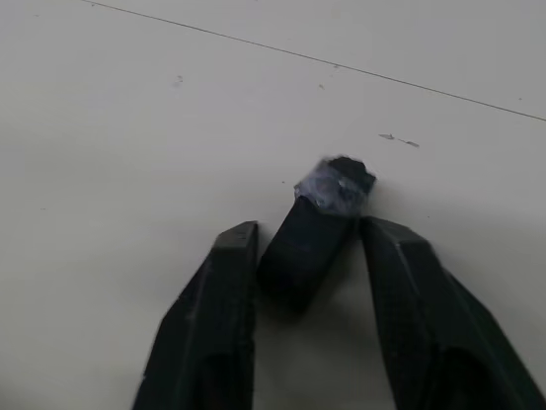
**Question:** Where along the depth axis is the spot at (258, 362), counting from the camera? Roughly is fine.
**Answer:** 86mm

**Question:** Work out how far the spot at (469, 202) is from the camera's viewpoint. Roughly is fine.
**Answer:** 107mm

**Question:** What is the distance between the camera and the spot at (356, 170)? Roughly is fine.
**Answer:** 100mm

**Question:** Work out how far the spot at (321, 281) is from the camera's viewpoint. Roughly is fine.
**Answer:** 90mm

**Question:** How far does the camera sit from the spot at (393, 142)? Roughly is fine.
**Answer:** 117mm

